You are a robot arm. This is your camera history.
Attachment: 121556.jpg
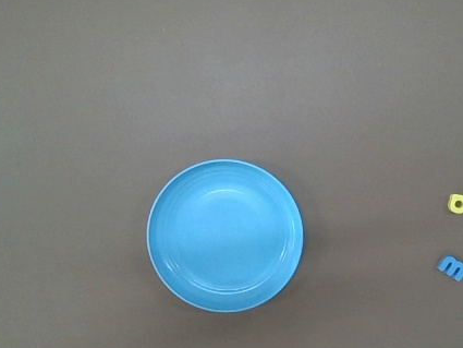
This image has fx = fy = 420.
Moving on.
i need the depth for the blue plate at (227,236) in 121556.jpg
55.4 cm
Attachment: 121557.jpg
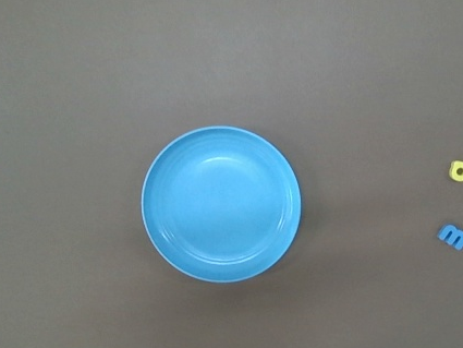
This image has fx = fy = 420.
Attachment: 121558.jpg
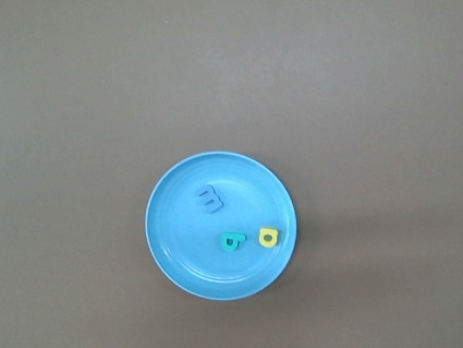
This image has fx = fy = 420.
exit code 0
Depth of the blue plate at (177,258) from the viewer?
57.2 cm
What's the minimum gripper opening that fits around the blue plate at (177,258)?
19.8 cm
